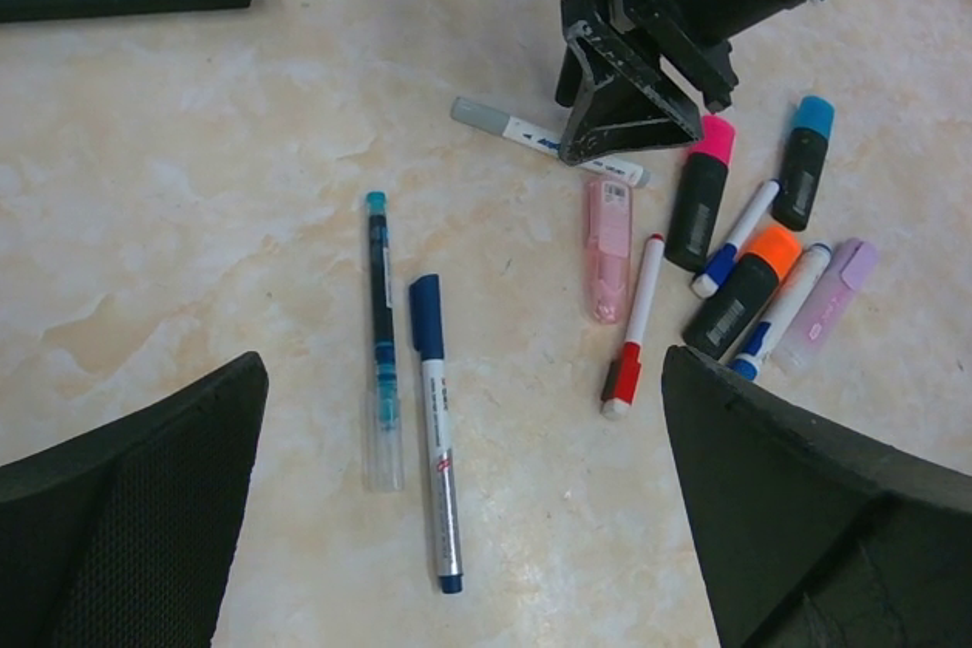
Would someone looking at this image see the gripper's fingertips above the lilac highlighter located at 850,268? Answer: No
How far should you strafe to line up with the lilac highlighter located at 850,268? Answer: Right: 24.1 cm
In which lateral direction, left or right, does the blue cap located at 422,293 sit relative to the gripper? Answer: Left
